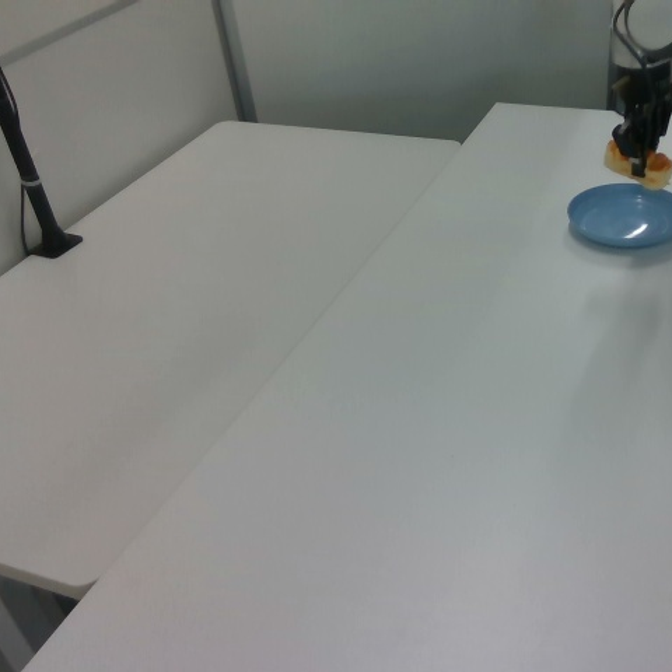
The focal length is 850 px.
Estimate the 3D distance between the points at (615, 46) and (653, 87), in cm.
7.9
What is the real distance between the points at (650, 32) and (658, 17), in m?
0.021
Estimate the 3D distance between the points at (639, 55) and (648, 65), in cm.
2.0
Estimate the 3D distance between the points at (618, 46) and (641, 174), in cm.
21.1
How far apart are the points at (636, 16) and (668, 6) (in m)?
0.043
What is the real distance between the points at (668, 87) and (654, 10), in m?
0.221
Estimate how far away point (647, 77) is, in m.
1.208
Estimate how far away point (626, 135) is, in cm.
124.6
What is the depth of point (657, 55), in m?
1.069
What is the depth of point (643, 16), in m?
1.040
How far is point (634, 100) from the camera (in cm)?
123.4
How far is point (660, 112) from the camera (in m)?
1.277
